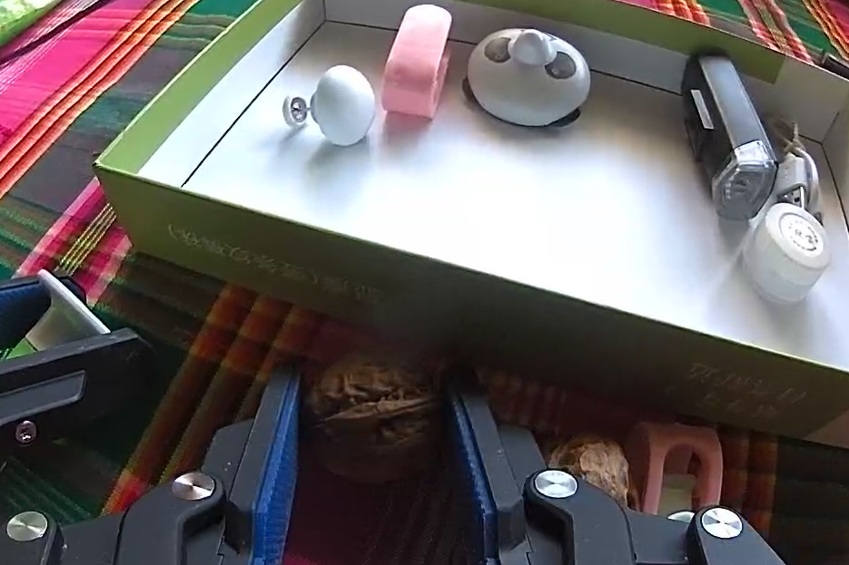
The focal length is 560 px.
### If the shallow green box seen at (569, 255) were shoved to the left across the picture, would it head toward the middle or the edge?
the middle

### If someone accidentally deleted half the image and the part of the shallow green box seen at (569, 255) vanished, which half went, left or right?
right

